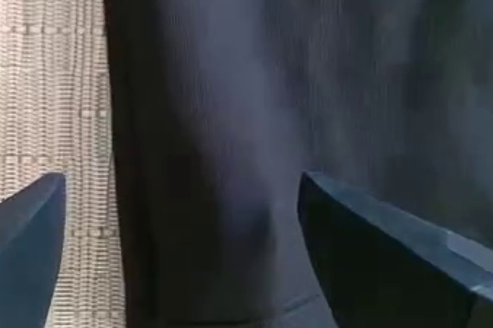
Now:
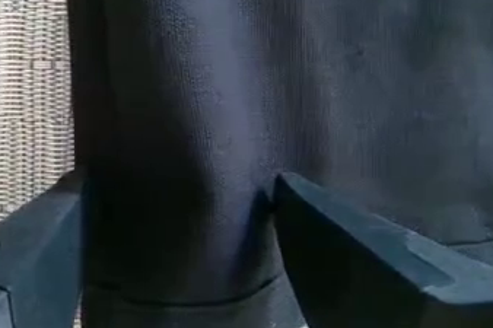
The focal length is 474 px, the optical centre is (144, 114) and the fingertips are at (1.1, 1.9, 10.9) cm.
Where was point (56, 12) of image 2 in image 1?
[99, 70]
